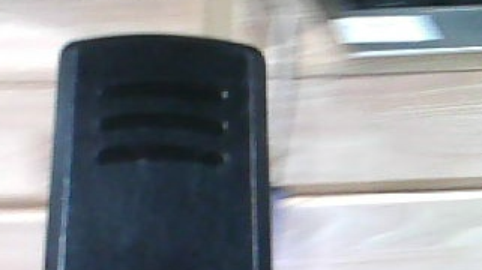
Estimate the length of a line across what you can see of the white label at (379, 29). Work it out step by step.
True span: about 9.6 cm
Edges: (337, 29), (437, 29)
Apparent span = 437 - 337 = 100 px
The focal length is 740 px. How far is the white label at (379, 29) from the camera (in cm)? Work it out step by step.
Depth = focal length * true span / apparent span = 740 * 9.6 / 100 = 71.0 cm
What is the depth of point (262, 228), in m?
0.104
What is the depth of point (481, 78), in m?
0.712
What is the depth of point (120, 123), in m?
0.106
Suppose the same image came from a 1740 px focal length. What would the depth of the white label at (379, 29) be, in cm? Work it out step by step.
Depth = focal length * true span / apparent span = 1740 * 9.6 / 100 = 167.0 cm
